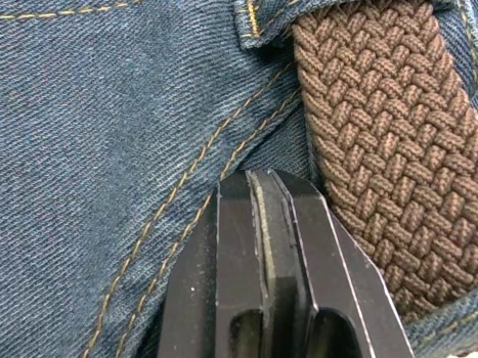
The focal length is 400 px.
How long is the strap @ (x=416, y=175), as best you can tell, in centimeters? I'd put the strap @ (x=416, y=175) at 6.2 cm.
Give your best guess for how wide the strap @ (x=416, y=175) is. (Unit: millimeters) 33 mm wide.
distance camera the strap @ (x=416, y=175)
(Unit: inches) 3.1 in.
